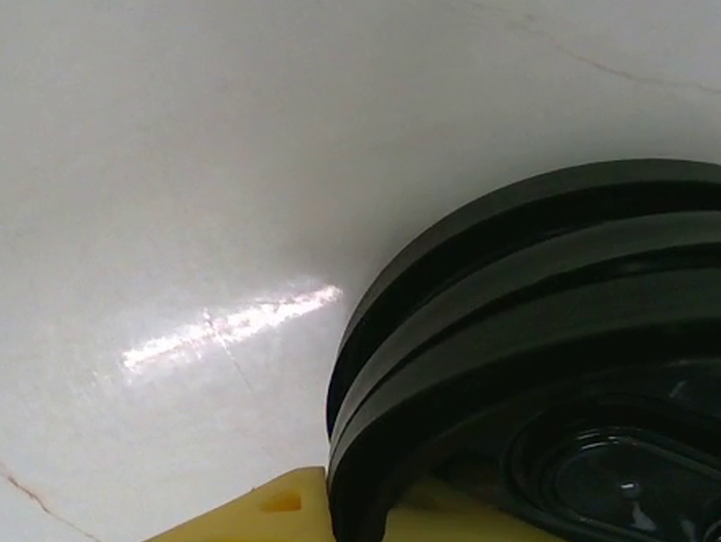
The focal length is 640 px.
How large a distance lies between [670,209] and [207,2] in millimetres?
73

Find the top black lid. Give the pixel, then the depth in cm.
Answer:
[597,280], 6.9 cm

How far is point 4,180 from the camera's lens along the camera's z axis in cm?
11.1

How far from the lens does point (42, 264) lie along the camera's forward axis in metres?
0.118

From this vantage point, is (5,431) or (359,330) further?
(5,431)

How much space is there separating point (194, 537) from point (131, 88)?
0.070 meters

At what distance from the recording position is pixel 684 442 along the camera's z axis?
0.082m

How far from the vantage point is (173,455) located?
13.9 cm

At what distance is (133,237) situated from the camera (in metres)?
0.115

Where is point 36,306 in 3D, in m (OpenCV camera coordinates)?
(-0.063, 0.007, 0.123)

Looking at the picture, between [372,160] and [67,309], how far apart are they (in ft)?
0.218

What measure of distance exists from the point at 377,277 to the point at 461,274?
26 mm

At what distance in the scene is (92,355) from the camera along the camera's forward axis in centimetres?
12.7

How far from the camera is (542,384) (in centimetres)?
6.2

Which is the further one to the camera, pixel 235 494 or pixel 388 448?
pixel 235 494

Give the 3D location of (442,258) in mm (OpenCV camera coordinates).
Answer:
(12, -2, 93)

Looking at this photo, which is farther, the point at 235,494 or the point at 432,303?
the point at 235,494

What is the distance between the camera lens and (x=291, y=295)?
11.9 cm
